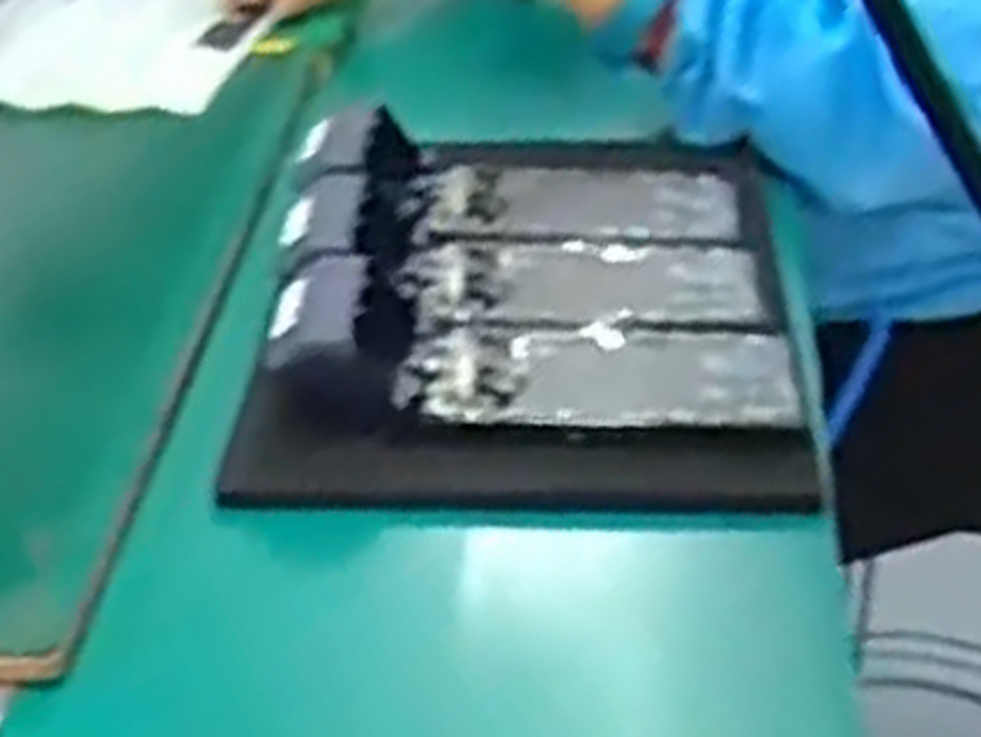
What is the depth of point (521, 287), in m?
0.751
